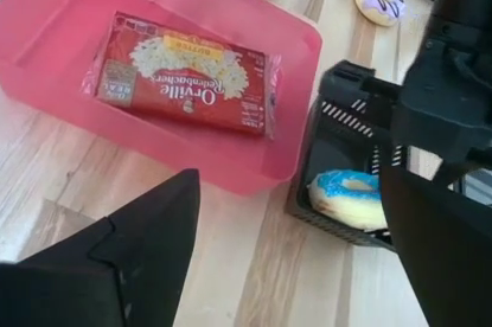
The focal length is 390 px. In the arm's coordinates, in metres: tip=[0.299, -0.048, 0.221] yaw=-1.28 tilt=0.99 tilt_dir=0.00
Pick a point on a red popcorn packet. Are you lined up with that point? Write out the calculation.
Red popcorn packet: pixel (183, 77)
Where the gripper would land if lowered straight down: (150, 298)
Offset right in the picture ≈ -0.004 m
Offset up in the picture ≈ 0.189 m
Picture right, in the arm's axes = (cos(yaw), sin(yaw)) = (cos(-1.28), sin(-1.28)) = (0.287, -0.958)
Picture up, in the arm's axes = (-sin(yaw), cos(yaw)) = (0.958, 0.287)
Move = offset right × picture right + offset up × picture up = -0.004 × (0.287, -0.958) + 0.189 × (0.958, 0.287) = (0.180, 0.058) m
Target = tip + move = (0.299, -0.048) + (0.180, 0.058) = (0.479, 0.010) m
Length of the move = √(0.180² + 0.058²) = 0.189 m
Lined up (within 0.02 m)? 0.189 ≥ 0.02, so no
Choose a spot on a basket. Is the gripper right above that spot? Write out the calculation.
Basket: pixel (342, 145)
Where the gripper would land if lowered straight down: (150, 298)
Offset right in the picture ≈ 0.186 m
Offset up in the picture ≈ 0.170 m
Picture right, in the arm's axes = (cos(yaw), sin(yaw)) = (cos(-1.28), sin(-1.28)) = (0.287, -0.958)
Picture up, in the arm's axes = (-sin(yaw), cos(yaw)) = (0.958, 0.287)
Move = offset right × picture right + offset up × picture up = 0.186 × (0.287, -0.958) + 0.170 × (0.958, 0.287) = (0.216, -0.129) m
Target = tip + move = (0.299, -0.048) + (0.216, -0.129) = (0.515, -0.177) m
Length of the move = √(0.216² + (-0.129)²) = 0.252 m
Lined up (within 0.02 m)? 0.252 ≥ 0.02, so no
